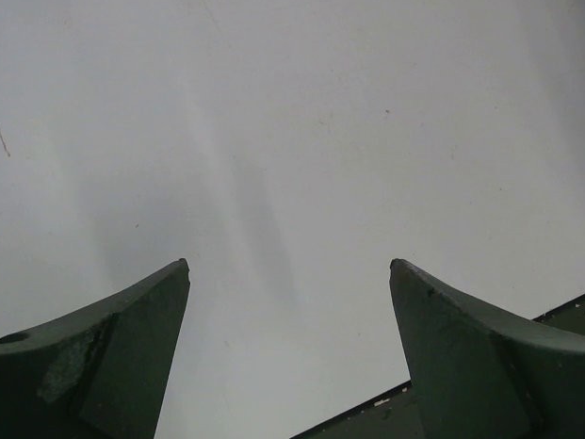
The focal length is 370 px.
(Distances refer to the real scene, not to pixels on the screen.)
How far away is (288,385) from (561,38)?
48.3 cm

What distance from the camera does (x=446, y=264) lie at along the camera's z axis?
0.359 m

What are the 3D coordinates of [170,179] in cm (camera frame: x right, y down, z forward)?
(-10.4, -3.4, 31.6)

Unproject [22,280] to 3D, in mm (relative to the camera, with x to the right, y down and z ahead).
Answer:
(-211, 47, 284)

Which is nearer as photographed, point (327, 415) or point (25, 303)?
point (25, 303)

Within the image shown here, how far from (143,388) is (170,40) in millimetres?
315

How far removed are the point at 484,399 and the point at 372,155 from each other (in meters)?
0.299

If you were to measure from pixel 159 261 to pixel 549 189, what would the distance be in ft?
1.325

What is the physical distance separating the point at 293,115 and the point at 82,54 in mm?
189

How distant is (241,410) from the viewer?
0.305 m

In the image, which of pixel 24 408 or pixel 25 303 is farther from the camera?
pixel 25 303

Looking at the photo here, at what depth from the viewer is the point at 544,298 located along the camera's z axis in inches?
14.83

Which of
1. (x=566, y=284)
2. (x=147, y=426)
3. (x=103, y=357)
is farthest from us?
(x=566, y=284)

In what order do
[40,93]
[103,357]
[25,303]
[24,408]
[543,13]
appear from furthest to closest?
[543,13]
[40,93]
[25,303]
[103,357]
[24,408]

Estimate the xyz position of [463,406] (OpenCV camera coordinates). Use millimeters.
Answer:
(41, 45, 87)

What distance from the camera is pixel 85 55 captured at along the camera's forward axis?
31.4cm

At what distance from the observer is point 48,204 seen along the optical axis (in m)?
0.294

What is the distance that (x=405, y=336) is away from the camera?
129mm

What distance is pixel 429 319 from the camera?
0.107 meters

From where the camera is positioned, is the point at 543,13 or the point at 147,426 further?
the point at 543,13

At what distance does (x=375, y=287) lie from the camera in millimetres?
341

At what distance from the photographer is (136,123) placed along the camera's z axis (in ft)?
1.035

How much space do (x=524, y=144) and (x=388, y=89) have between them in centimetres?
16.3
